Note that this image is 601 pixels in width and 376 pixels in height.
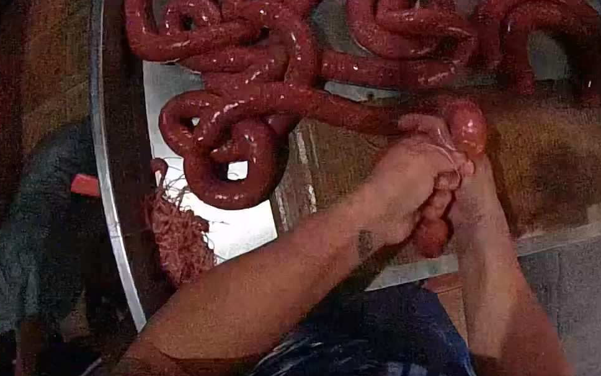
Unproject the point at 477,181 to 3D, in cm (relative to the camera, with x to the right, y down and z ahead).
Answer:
(18.2, -1.1, 36.8)

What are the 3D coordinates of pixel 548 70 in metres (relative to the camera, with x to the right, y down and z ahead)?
(0.359, -0.199, 0.475)

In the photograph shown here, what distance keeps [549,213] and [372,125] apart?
30.0 cm

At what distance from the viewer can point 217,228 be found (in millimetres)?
539

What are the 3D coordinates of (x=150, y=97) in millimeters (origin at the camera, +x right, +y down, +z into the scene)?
(-237, -144, 548)

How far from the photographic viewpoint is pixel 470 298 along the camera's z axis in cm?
36.5

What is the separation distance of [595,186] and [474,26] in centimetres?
32.0

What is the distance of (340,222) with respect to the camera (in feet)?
1.049

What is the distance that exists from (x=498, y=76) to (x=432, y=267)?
11.69 inches

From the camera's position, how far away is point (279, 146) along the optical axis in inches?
20.30

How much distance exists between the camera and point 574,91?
18.59 inches

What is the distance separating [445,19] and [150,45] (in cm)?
44.2

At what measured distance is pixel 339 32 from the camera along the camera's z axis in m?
0.505

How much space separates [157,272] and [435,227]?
0.391 m

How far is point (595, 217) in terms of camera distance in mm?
476

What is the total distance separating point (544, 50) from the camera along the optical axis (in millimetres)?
474

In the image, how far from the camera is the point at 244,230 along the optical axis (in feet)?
1.756
